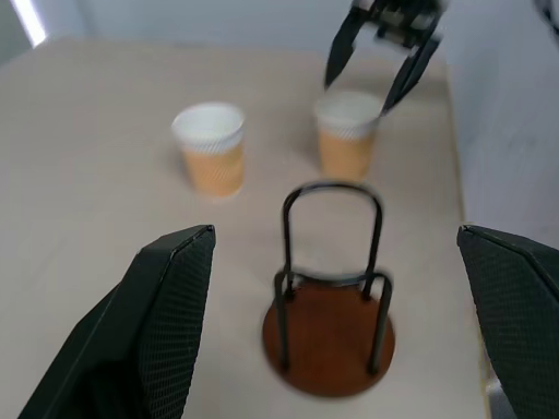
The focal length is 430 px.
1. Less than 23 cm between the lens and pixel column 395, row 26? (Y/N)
N
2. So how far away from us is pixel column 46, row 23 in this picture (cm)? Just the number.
97.8
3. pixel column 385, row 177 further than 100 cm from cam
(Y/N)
N
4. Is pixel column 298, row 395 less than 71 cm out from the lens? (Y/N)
Y
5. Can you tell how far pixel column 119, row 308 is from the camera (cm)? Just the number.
6.7
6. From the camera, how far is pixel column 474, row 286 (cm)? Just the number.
9.8
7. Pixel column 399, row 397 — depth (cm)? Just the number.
28.4
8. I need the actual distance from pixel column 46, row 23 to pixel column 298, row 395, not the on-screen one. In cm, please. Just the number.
103.6
